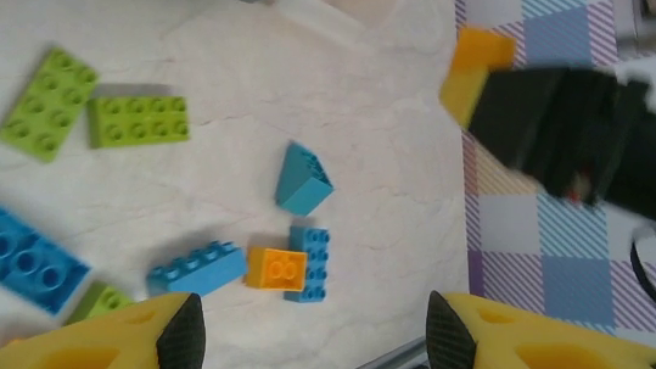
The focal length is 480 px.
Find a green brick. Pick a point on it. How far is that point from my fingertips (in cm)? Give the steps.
Where the fingertips would meet: pixel (315, 317), depth: about 9.3 cm
Green brick: pixel (41, 119), depth: about 27.5 cm
Ahead = object depth - fingertip depth = 27.5 - 9.3 = 18.2 cm
Right of the fingertips: about -15.7 cm
Down from the fingertips: about -4.5 cm
Distance = sqrt(ahead^2 + right^2 + down^2) = sqrt(18.2^2 + (-15.7)^2 + (-4.5)^2) = 24.5 cm
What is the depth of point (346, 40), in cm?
45.8
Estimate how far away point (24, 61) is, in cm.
27.9
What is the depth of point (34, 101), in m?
0.272
